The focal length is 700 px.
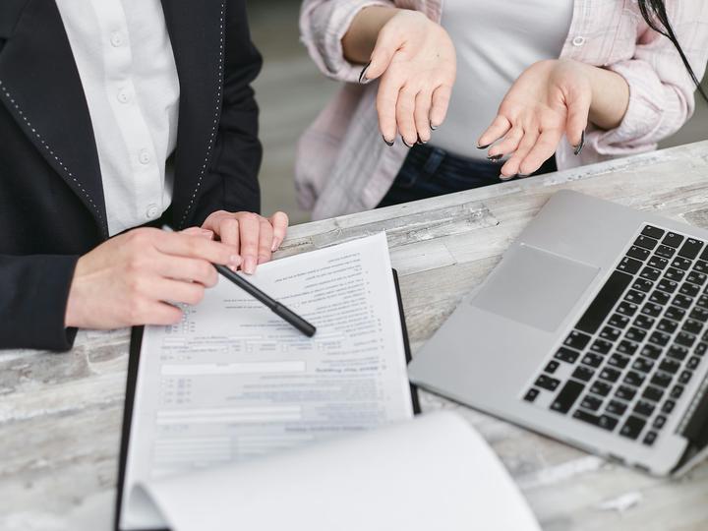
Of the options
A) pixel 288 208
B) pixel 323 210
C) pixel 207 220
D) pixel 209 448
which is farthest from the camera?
pixel 288 208

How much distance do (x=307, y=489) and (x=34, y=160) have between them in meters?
0.58

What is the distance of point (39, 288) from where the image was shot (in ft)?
2.25

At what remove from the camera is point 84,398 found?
2.08 ft

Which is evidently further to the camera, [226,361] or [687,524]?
[226,361]

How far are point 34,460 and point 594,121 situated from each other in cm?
85

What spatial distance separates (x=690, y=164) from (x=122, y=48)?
739 millimetres

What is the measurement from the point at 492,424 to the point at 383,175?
2.16ft

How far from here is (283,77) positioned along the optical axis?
8.80 feet

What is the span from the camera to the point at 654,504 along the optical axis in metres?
0.54

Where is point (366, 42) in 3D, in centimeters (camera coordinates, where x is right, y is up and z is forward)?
(2, 34, 108)

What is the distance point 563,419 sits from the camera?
58 centimetres

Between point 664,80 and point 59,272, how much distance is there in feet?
2.88

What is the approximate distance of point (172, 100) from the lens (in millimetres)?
950

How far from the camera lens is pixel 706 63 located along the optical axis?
1.07 m

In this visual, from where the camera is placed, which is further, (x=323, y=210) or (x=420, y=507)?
(x=323, y=210)

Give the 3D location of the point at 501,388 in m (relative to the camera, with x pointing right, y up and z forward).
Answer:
(0.13, -0.11, 0.61)

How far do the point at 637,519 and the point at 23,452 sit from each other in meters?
0.49

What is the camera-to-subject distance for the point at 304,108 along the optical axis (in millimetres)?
2510

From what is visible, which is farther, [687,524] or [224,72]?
[224,72]

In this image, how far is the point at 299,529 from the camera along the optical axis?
46 cm

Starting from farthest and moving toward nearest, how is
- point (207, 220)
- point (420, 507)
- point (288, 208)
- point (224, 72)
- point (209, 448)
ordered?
point (288, 208) → point (224, 72) → point (207, 220) → point (209, 448) → point (420, 507)

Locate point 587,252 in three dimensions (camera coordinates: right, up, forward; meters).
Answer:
(0.25, 0.01, 0.77)
